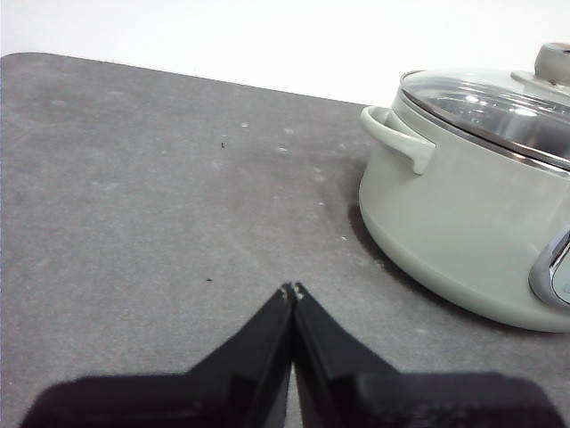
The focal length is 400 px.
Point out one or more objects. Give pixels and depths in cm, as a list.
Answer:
- pot [463, 224]: 28.1 cm

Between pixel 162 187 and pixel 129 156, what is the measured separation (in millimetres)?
72

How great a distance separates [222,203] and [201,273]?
4.08 inches

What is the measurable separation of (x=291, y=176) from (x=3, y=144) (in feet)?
0.977

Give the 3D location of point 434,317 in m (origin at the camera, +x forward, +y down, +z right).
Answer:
(0.315, 0.080, 0.111)

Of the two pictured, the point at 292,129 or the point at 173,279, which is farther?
the point at 292,129

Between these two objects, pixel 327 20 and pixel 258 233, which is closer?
pixel 258 233

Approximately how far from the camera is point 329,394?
0.234 feet

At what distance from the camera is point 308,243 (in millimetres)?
366

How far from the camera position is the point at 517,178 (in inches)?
9.93

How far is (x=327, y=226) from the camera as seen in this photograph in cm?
39.7

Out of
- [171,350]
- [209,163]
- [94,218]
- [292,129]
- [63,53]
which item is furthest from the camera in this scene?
[63,53]

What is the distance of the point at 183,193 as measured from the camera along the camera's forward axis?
1.302 feet

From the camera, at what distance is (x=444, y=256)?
296 mm

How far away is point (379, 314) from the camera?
306 millimetres

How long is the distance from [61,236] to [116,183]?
9.2cm

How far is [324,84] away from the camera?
778 millimetres

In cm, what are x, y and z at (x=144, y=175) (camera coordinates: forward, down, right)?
(41.0, -4.0, -14.9)
